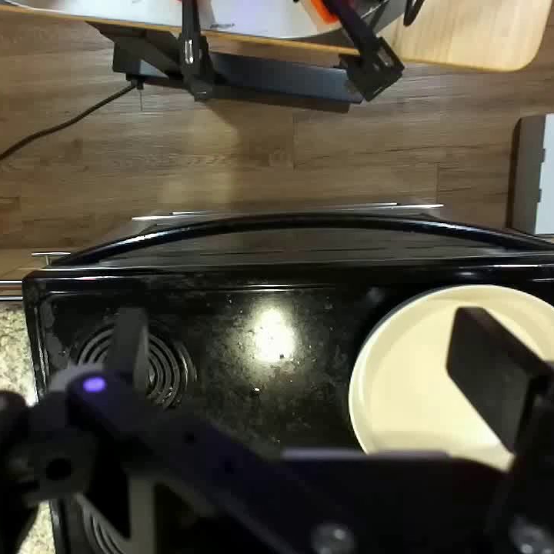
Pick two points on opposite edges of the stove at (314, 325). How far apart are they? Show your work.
Actual span ≈ 31.5 cm
Edges: (310, 227), (321, 446)
Span in the image = √((321 - 310)² + (446 - 227)²) = 219 px
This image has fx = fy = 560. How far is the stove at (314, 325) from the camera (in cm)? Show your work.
Distance = focal length × actual span / span in the image = 560 × 31.5 / 219 = 80.5 cm
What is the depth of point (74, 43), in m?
1.54
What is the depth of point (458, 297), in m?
0.69
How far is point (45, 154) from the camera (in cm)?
162.0
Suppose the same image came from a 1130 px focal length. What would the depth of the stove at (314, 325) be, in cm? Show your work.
Distance = focal length × actual span / span in the image = 1130 × 31.5 / 219 = 162.5 cm
